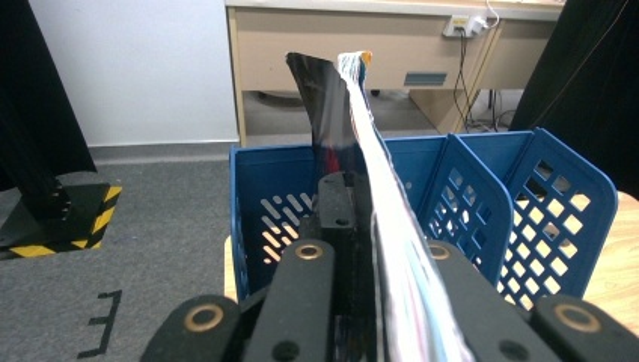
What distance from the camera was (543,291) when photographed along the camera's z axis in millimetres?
279

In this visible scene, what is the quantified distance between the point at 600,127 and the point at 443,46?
0.795 meters

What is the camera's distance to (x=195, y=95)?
4.704ft

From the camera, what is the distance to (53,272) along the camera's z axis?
1.076 m

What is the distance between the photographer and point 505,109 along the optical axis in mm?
2051

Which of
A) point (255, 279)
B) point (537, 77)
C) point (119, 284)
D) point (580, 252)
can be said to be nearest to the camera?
point (580, 252)

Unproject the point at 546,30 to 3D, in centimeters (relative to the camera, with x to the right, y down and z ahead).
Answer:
(108.9, -72.4, 156.2)

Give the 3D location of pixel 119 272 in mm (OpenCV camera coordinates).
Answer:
(-678, 308, 1099)

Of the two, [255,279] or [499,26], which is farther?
[499,26]

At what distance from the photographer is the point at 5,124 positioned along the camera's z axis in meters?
0.974

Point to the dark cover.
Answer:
(324, 106)

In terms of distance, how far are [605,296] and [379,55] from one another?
1257 millimetres

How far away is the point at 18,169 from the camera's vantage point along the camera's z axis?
1.057 metres

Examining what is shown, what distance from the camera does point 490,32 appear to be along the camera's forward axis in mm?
1503

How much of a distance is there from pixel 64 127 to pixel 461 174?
1332mm

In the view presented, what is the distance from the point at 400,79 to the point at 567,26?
664mm

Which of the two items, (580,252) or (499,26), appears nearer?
(580,252)

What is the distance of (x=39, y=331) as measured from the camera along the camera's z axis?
36.92 inches
